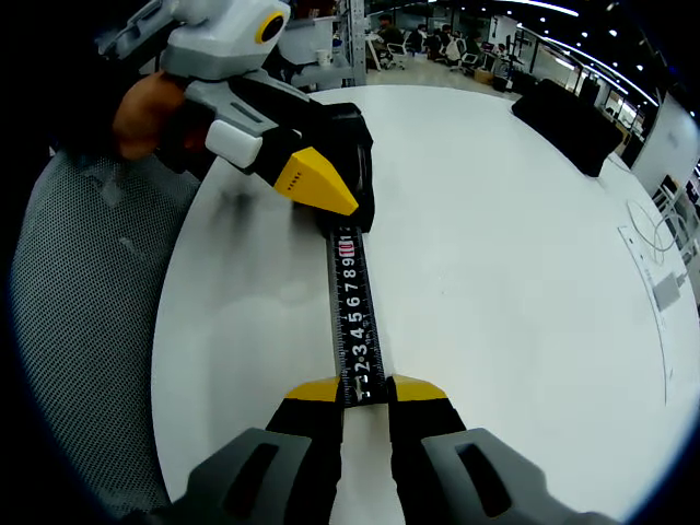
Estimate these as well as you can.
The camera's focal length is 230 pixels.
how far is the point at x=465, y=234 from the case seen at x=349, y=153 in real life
~11.0 cm.
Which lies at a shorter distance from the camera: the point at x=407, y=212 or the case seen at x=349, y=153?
The case seen at x=349, y=153.
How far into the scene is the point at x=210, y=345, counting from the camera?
~13.8 cm.
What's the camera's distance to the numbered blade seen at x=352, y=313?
~13.2 cm.
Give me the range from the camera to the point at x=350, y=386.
~11.1 cm.
